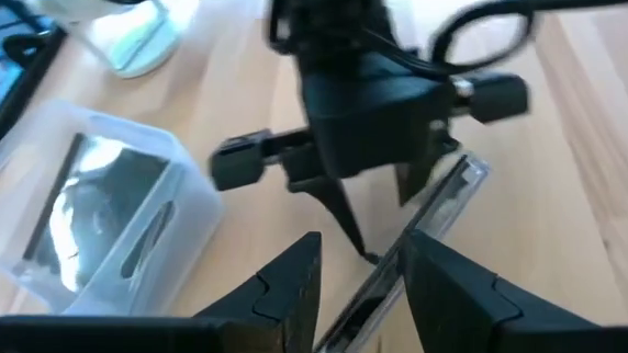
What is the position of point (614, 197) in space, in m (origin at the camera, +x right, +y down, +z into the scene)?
(0.171, 0.012, 0.197)

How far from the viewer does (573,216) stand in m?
0.199

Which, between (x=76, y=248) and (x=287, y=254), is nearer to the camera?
(x=287, y=254)

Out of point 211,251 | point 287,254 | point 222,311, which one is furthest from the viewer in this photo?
point 211,251

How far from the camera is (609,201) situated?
0.197 m

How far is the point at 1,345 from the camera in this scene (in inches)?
1.45

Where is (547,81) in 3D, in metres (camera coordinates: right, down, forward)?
(0.161, -0.065, 0.242)

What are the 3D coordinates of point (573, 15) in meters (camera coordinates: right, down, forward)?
(0.191, -0.118, 0.258)

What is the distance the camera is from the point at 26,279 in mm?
315

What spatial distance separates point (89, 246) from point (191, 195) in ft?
0.409

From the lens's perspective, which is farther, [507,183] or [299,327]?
[507,183]

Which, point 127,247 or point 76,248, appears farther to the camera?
point 76,248

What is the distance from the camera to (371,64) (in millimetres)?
154

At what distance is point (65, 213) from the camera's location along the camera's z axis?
13.39 inches

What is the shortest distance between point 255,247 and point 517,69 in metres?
0.229

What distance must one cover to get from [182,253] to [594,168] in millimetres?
287

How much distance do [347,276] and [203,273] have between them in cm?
11.0

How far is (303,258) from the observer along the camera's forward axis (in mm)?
83

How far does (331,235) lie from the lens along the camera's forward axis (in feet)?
0.800

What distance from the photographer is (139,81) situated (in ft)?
1.309

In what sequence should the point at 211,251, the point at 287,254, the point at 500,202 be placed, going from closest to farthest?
the point at 287,254 → the point at 500,202 → the point at 211,251

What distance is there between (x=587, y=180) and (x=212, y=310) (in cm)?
23.1

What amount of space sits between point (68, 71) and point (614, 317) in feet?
1.903
